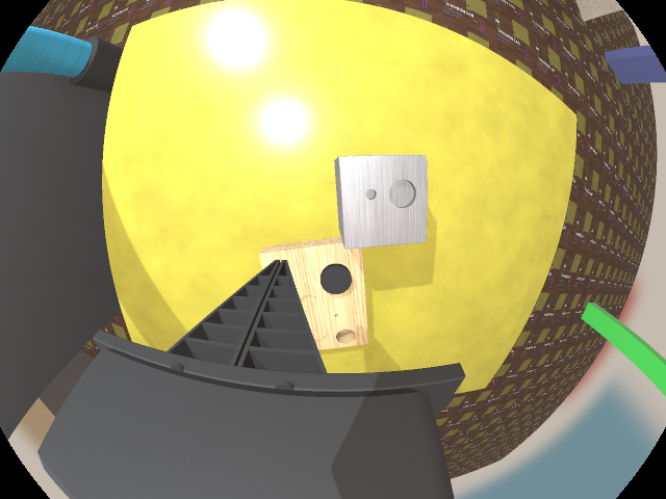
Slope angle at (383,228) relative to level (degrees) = 0
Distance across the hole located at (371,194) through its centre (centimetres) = 0.8
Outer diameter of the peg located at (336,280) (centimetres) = 3.2
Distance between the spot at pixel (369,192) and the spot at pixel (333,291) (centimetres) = 11.3
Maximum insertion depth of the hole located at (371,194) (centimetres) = 0.6
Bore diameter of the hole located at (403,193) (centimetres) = 2.3
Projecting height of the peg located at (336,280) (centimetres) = 0.8
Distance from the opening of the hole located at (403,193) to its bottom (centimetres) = 0.6
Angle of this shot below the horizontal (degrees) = 71
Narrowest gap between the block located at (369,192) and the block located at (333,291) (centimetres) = 0.9
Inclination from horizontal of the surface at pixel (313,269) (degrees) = 0
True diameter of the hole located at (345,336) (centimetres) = 2.4
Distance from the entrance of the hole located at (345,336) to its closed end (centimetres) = 2.2
